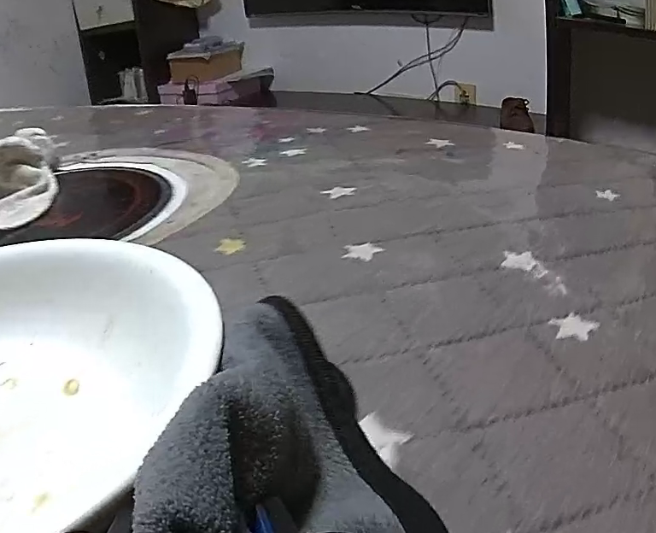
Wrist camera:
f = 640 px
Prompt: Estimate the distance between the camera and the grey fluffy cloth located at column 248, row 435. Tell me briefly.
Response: 0.131 m.

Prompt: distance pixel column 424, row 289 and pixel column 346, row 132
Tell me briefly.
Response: Just about 0.323 m.

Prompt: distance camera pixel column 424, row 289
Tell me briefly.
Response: That's 0.326 m.

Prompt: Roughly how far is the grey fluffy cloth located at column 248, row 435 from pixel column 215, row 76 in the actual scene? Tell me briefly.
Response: Around 2.708 m.

